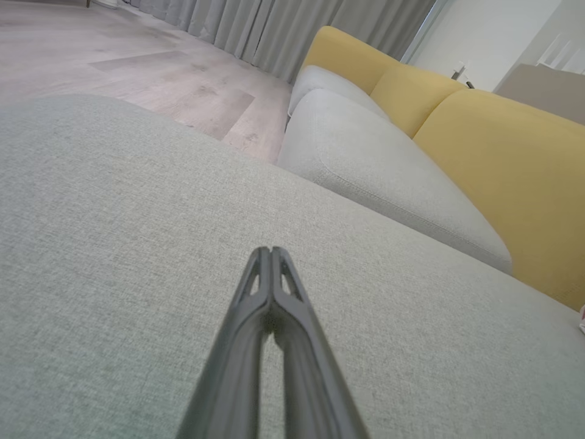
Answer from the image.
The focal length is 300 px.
If I'm looking through this camera, how far away is point <400, 21>?
Options: 6.7 m | 3.1 m
3.1 m
Compute the depth of point <535, 275> in camera coordinates.
Options: 1.0 m | 2.1 m | 0.7 m | 1.5 m
0.7 m
How far is point <445, 19> from me, looking through this camera?
Options: 3.7 m | 1.9 m | 2.6 m
2.6 m
